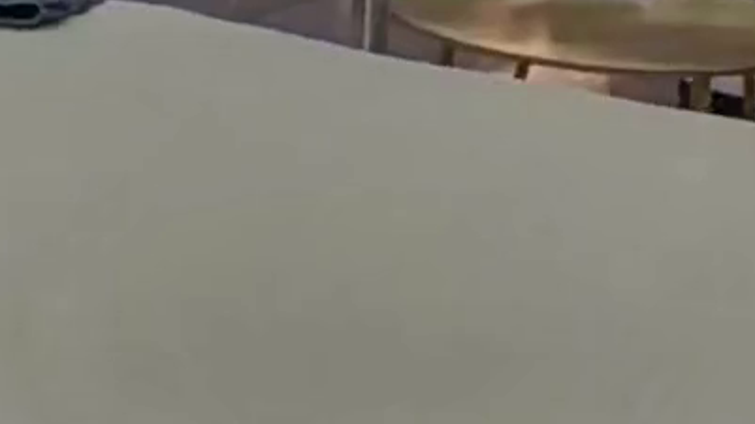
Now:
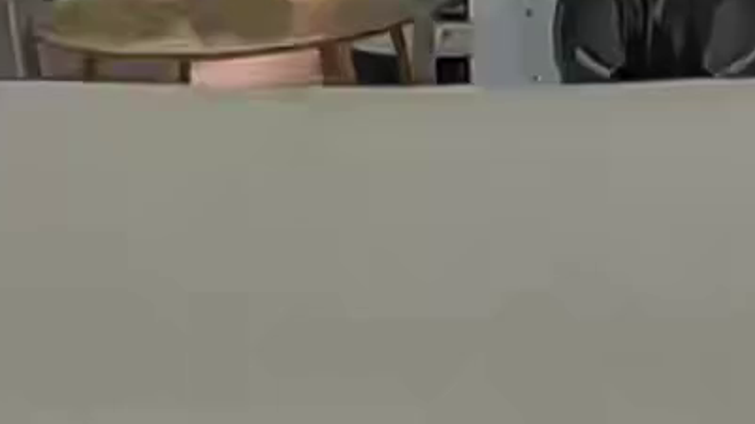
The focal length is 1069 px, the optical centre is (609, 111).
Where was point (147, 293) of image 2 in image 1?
[683, 333]
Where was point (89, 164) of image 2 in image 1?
[558, 172]
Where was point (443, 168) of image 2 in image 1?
out of view
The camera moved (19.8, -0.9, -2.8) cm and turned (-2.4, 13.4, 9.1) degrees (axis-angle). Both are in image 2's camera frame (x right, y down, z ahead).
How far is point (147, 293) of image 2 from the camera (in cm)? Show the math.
Match in image 1: (683, 333)
Lens distortion: too large to triangulate
Depth by eye ≈ 59.1 cm
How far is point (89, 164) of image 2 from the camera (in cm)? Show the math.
Match in image 1: (558, 172)
Lens distortion: too large to triangulate
Depth by eye ≈ 77.7 cm
